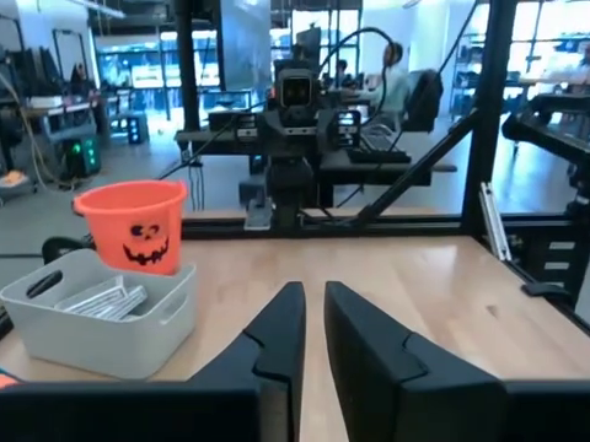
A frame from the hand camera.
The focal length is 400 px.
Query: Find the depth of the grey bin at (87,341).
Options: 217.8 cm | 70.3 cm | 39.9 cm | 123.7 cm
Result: 39.9 cm
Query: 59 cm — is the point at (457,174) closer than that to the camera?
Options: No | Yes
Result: No
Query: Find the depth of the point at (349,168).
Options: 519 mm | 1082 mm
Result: 1082 mm
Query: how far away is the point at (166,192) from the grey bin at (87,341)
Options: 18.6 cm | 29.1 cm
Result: 29.1 cm
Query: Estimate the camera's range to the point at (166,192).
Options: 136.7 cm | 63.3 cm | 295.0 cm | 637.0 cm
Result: 63.3 cm
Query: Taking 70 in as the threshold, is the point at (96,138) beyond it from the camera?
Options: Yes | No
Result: Yes
